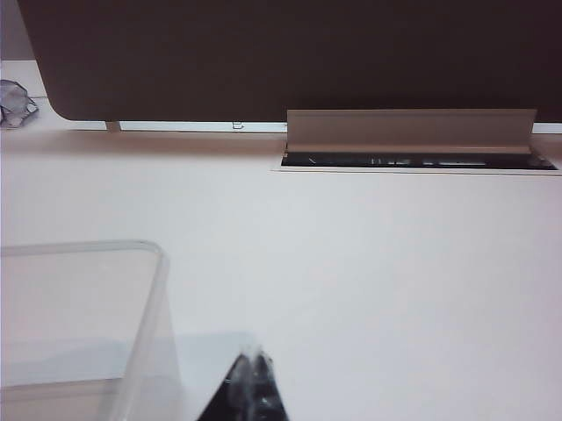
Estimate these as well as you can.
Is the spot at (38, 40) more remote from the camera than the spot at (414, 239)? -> yes
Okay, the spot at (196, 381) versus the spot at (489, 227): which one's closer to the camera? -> spot at (196, 381)
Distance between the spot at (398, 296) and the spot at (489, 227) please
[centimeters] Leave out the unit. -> 15.8
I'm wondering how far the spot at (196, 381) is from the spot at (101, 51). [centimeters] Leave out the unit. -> 55.7
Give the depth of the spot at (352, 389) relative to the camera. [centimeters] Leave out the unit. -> 25.8
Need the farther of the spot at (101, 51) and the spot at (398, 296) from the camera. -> spot at (101, 51)
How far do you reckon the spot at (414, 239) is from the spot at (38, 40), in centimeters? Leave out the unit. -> 63.8
